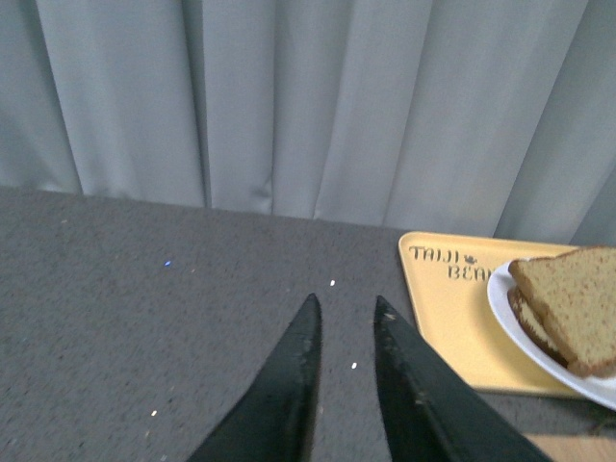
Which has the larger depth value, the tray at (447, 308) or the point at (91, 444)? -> the tray at (447, 308)
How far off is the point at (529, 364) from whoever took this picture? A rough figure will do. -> 14 in
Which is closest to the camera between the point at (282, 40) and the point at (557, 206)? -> the point at (282, 40)
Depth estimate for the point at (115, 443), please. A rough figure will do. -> 11 in
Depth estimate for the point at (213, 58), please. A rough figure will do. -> 16 in
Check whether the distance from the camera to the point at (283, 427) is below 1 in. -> no
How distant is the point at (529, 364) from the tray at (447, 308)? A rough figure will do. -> 4 in
